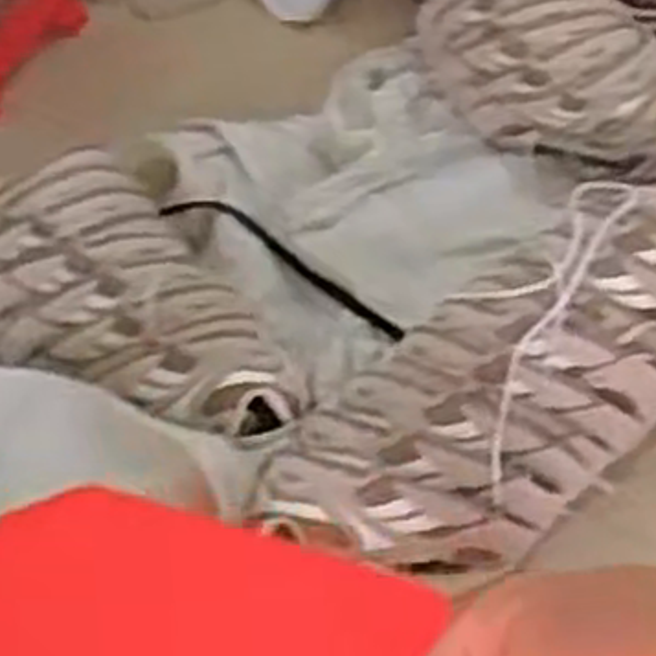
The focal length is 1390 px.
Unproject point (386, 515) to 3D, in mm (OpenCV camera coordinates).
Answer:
(52, 164, 1214)

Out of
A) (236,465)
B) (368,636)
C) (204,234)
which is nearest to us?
(368,636)

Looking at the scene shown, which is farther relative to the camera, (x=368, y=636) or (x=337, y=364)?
(x=337, y=364)

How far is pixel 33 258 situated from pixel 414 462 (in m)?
0.48

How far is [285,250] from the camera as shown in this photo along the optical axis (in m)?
1.52

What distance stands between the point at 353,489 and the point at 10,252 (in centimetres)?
48.5

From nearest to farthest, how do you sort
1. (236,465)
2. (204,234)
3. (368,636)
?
(368,636), (236,465), (204,234)

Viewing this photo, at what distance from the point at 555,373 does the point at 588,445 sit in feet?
0.24

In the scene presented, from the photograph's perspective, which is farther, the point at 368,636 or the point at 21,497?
the point at 21,497

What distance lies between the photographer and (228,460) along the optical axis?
126.7cm

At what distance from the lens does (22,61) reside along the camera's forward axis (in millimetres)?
1851

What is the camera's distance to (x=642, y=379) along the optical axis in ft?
4.26

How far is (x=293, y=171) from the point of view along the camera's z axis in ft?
5.37

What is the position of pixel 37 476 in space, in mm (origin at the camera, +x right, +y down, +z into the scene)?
(-273, 141, 1332)

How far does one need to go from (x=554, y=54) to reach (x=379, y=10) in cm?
43.3

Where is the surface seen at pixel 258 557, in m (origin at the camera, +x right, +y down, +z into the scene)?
(-0.037, 0.123, 0.746)

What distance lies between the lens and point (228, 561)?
2.455 feet

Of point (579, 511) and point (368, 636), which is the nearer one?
point (368, 636)

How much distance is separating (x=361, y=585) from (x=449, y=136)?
3.282ft

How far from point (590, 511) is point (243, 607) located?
2.120 feet

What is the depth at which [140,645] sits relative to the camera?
2.397 feet

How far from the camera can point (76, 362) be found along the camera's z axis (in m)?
1.38

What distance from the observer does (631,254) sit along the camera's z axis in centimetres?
131.4
